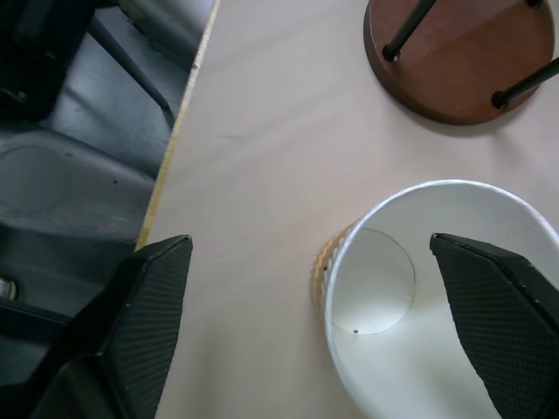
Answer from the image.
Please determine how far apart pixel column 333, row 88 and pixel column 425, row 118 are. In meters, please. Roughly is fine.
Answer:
I get 0.06 meters.
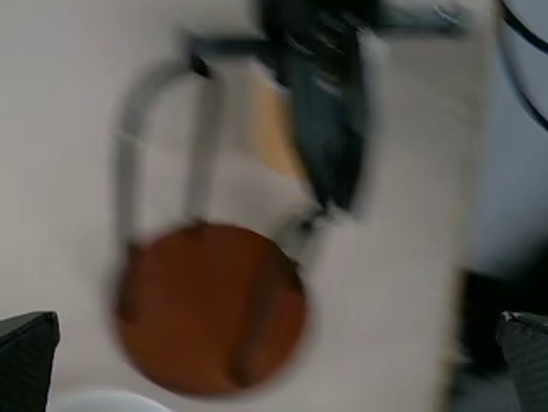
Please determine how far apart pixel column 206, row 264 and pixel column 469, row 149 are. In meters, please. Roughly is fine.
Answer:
I get 0.20 meters.
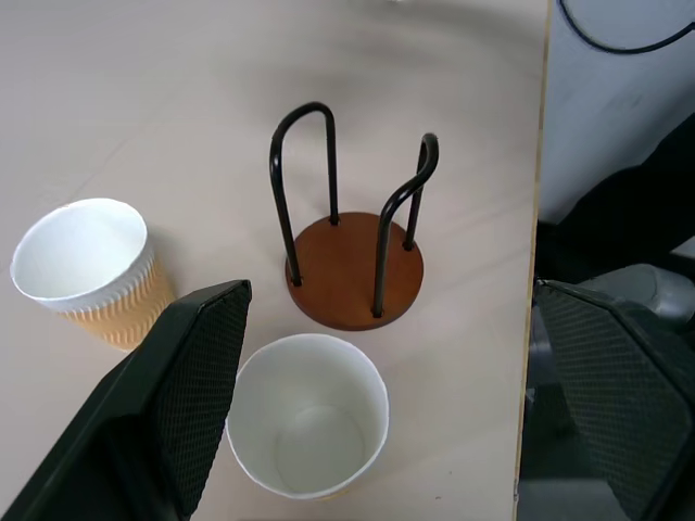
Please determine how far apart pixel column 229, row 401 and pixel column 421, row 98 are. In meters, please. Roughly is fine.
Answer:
I get 0.42 meters.
